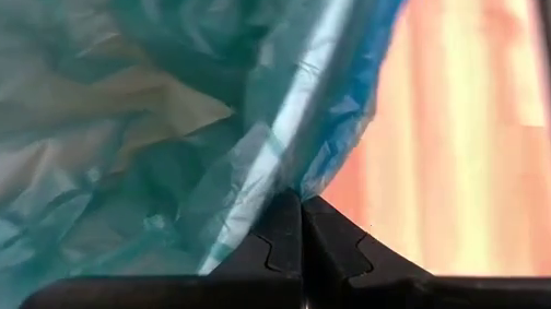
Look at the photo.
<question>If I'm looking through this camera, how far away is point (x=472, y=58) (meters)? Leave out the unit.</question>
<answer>0.385</answer>
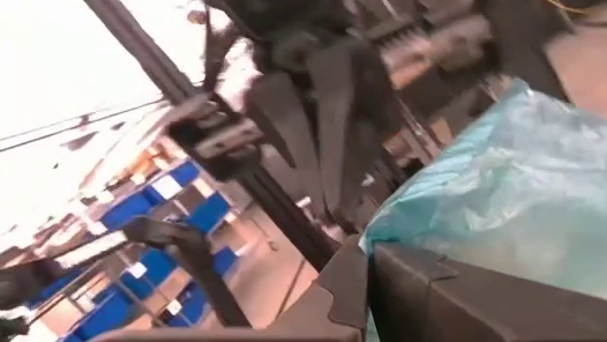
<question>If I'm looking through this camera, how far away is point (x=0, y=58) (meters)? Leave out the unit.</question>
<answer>2.837</answer>
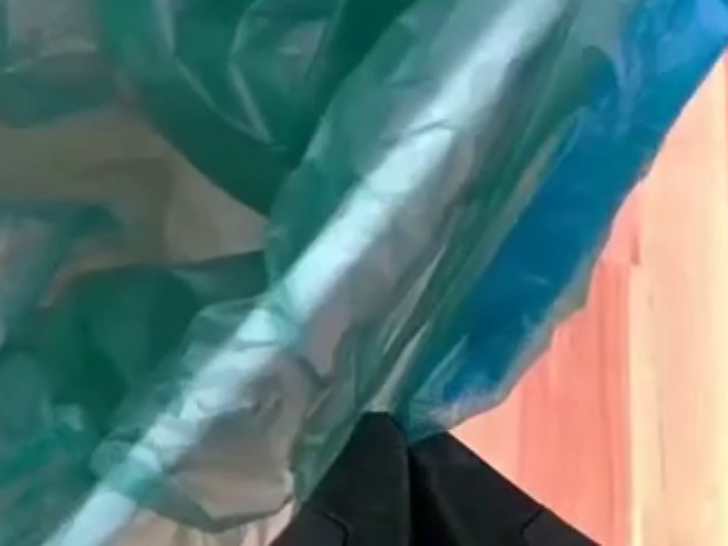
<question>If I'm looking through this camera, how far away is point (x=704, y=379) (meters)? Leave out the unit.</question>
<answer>0.351</answer>
